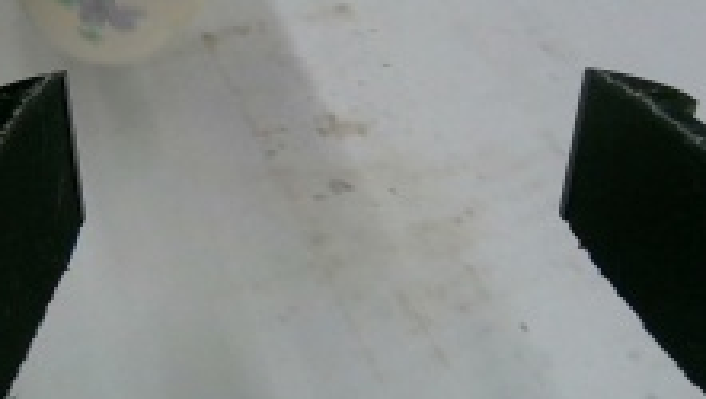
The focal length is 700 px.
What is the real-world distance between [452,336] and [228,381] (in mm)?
77

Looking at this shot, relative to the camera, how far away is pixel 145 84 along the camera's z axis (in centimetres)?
28.7

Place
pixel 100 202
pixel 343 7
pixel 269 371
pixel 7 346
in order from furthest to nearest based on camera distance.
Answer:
pixel 343 7 → pixel 100 202 → pixel 269 371 → pixel 7 346

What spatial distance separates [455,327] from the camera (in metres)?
0.248

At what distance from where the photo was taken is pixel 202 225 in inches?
9.97

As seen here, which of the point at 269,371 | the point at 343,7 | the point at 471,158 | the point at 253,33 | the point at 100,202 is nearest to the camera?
the point at 269,371

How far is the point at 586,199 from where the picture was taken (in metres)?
0.107

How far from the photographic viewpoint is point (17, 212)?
0.268 feet

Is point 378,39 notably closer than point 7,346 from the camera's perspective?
No

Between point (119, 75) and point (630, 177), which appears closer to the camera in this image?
point (630, 177)

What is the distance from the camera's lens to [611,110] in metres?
0.099

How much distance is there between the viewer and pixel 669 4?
38.2cm

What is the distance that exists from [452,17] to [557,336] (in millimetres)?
167

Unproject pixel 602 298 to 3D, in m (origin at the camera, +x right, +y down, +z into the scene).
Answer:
(0.089, 0.035, 0.266)

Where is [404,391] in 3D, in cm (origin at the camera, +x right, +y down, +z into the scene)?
(1.5, 6.1, 23.2)

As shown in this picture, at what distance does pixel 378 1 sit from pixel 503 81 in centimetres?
7.3

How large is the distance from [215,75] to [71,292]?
11.5cm

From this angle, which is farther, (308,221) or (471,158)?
(471,158)

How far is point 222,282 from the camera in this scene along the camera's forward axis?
0.792 ft

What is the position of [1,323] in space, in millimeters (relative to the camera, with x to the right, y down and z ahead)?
(-41, 15, 77)

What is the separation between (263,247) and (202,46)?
0.355 ft

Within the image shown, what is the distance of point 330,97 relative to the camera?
30.1 centimetres
